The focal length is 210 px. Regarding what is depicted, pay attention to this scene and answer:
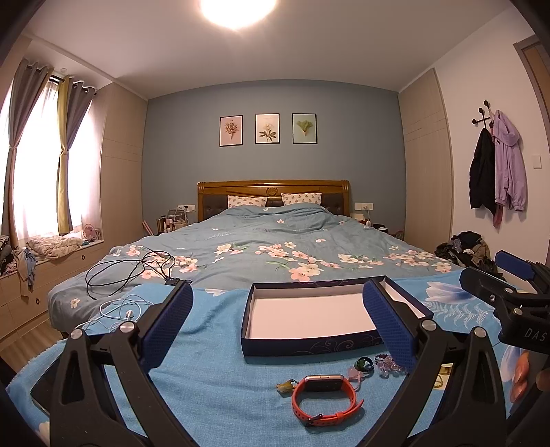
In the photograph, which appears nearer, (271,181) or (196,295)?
(196,295)

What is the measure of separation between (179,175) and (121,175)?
80.3 centimetres

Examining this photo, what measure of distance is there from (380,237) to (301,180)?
51.75 inches

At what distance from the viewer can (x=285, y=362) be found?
0.750 feet

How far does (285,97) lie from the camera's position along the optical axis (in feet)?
7.625

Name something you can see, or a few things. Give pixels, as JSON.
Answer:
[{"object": "bed", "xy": [275, 241]}]

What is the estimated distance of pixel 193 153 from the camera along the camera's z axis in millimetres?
2438

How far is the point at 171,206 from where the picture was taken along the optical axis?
2.532 metres

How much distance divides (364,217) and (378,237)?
1295 millimetres

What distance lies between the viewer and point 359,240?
1.267 metres

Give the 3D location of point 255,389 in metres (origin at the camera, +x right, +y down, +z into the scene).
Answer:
(-0.024, 0.186, 0.179)

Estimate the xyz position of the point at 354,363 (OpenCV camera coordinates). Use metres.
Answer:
(0.096, 0.175, 0.207)

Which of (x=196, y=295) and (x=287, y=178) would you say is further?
(x=287, y=178)

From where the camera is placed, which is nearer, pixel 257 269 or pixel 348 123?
pixel 257 269

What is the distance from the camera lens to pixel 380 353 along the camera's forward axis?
0.732 ft

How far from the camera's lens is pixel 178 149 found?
2434 millimetres

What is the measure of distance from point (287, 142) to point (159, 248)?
1898mm

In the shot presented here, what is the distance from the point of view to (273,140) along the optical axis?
2.399 metres
